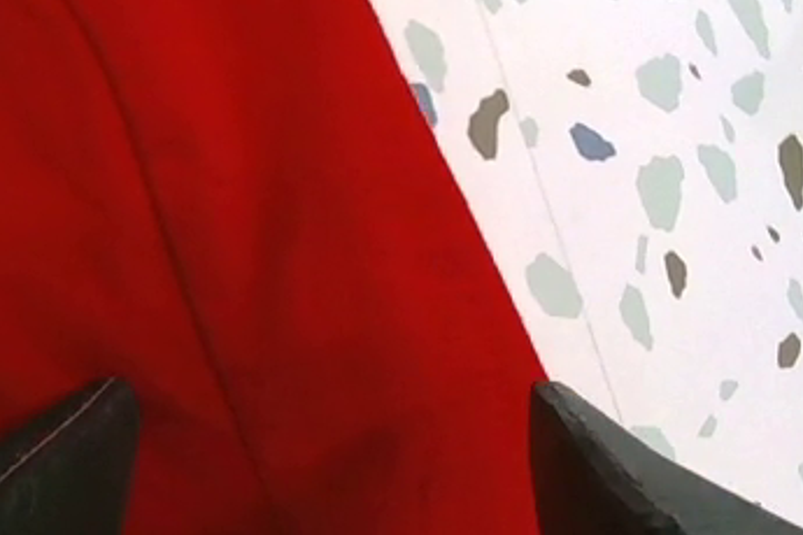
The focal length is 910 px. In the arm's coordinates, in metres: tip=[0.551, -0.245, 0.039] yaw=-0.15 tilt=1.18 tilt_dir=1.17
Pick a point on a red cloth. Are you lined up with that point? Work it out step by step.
Red cloth: at (15, 101)
Going straight down, the gripper lands at: (278, 407)
Gap right in the image ≈ -0.050 m
Gap up in the image ≈ 0.048 m
Image right, in the arm's axes = (cos(yaw), sin(yaw)) = (cos(-0.15), sin(-0.15)) = (0.989, -0.149)
Image up, in the arm's axes = (-sin(yaw), cos(yaw)) = (0.149, 0.989)
Move = gap right × image right + gap up × image up = -0.050 × (0.989, -0.149) + 0.048 × (0.149, 0.989) = (-0.042, 0.055) m
Target = tip + move = (0.551, -0.245) + (-0.042, 0.055) = (0.509, -0.190) m
Length of the move = √((-0.042)² + 0.055²) = 0.069 m
Lined up (within 0.02 m)? 0.069 ≥ 0.02, so no
